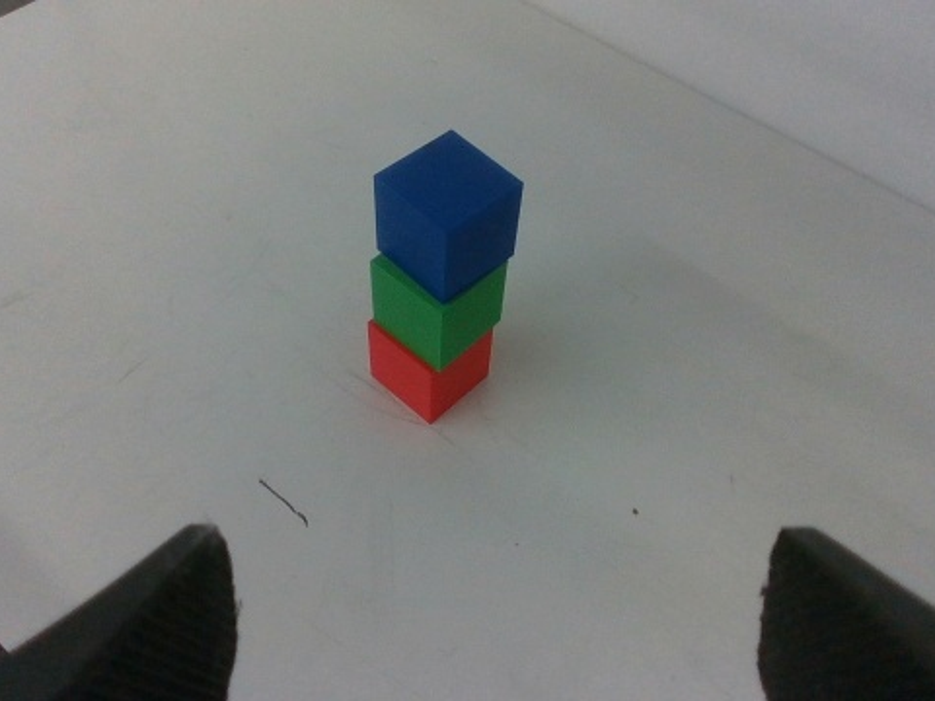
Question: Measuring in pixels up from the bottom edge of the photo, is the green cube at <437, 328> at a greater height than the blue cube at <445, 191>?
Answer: no

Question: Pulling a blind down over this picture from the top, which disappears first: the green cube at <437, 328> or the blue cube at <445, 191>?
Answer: the blue cube

